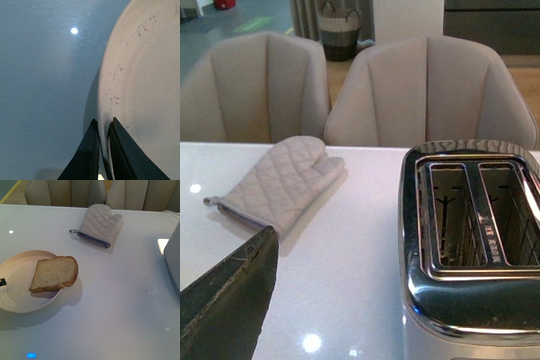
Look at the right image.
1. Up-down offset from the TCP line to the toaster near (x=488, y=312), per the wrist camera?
0.148 m down.
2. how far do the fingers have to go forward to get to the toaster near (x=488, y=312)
0.090 m.
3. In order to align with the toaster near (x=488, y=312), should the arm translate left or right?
Right.
